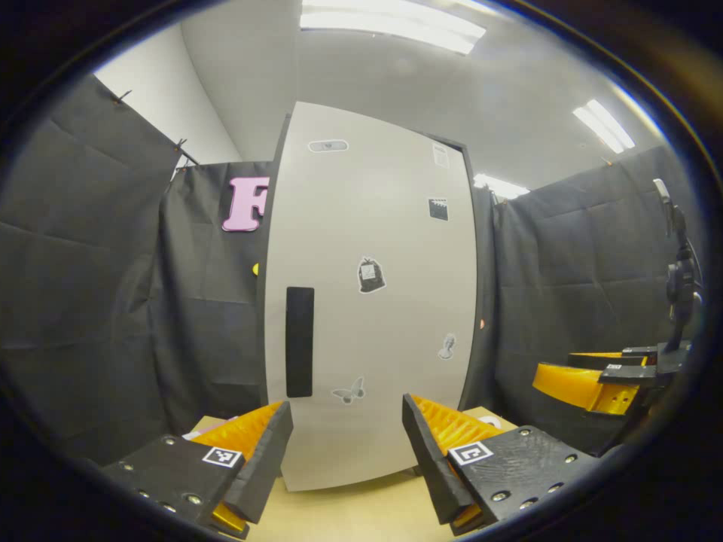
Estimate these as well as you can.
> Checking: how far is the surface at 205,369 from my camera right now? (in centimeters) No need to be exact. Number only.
84
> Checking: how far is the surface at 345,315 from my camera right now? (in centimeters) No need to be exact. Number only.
41
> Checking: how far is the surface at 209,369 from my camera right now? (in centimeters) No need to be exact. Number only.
84
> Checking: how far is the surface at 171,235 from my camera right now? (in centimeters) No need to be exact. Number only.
88
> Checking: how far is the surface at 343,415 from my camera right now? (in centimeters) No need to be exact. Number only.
39
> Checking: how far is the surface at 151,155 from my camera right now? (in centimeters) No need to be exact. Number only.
73
